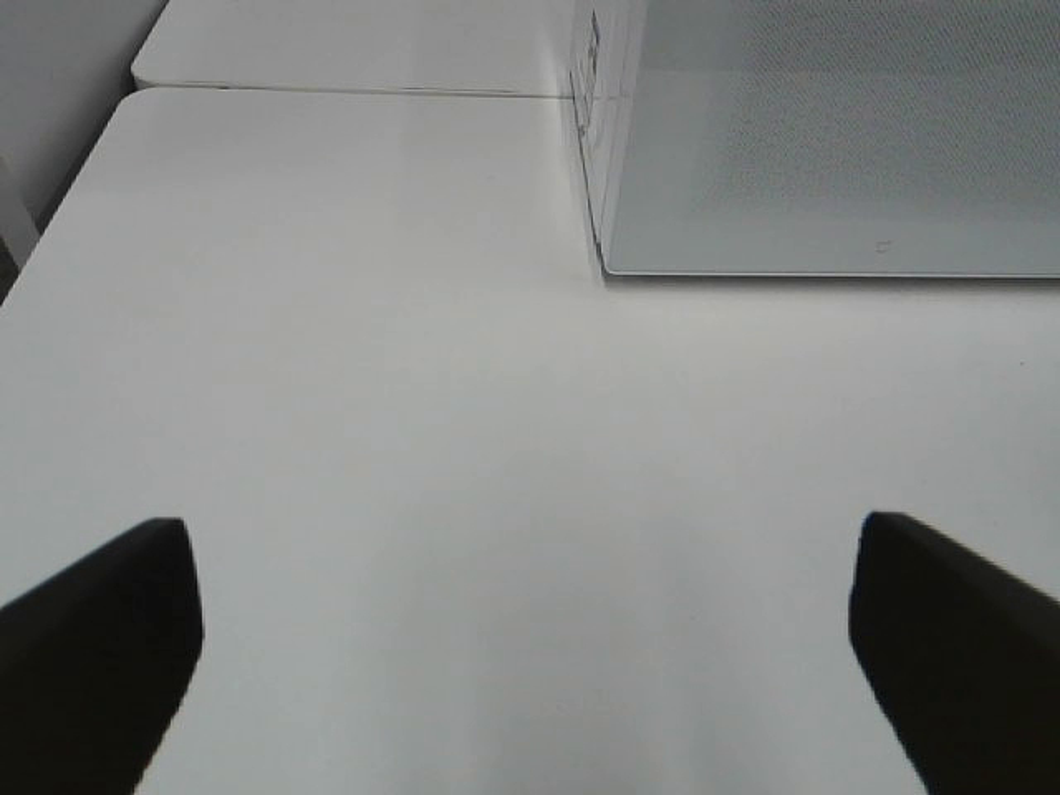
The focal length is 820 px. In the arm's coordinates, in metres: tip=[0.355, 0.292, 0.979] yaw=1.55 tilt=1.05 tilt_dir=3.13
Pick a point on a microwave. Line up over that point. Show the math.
Microwave: at (828, 149)
Spot straight below the gripper: below the picture
Error right in the picture ≈ 0.167 m
Error up in the picture ≈ 0.322 m
Picture right, in the arm's axes = (cos(yaw), sin(yaw)) = (cos(1.55), sin(1.55)) = (0.021, 1.000)
Picture up, in the arm's axes = (-sin(yaw), cos(yaw)) = (-1.000, 0.021)
Move = error right × picture right + error up × picture up = 0.167 × (0.021, 1.000) + 0.322 × (-1.000, 0.021) = (-0.318, 0.174) m
Goal = tip + move = (0.355, 0.292) + (-0.318, 0.174) = (0.037, 0.466) m
Length of the move = √((-0.318)² + 0.174²) = 0.362 m
Lined up before the move (within 0.02 m)? 0.362 ≥ 0.02, so no
